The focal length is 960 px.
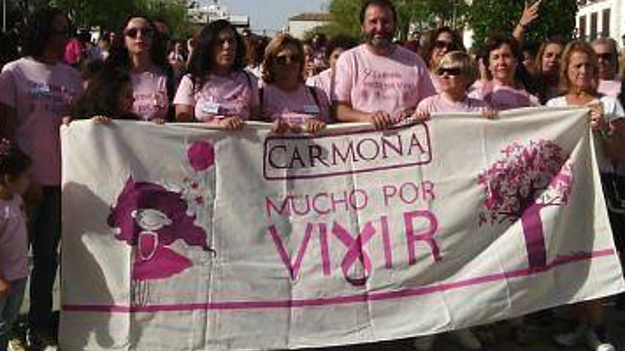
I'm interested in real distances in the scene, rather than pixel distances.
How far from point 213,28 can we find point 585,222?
243cm

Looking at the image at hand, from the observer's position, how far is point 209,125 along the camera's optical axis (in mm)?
5374

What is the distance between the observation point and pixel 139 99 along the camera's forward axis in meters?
5.61

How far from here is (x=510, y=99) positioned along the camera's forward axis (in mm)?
5979

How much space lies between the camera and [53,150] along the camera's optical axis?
5.46m

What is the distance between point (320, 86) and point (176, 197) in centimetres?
144

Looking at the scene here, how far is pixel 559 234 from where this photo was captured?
555cm

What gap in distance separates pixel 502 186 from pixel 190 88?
74.1 inches

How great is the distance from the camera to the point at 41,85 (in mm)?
5454

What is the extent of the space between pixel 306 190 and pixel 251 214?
334 mm

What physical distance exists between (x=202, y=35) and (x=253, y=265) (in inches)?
51.7

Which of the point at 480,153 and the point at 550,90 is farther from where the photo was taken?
the point at 550,90

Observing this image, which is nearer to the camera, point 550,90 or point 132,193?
point 132,193

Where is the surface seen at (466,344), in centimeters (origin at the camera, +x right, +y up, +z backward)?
(91, -100, -569)

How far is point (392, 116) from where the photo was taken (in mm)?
5520

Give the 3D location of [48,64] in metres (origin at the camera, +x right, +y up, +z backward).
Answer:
(-1.51, 0.64, -5.54)

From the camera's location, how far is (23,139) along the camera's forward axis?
215 inches

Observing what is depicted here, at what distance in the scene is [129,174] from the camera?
5375 millimetres

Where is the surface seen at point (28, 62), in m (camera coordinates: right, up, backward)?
(-1.60, 0.64, -5.49)

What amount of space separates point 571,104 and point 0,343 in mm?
3524
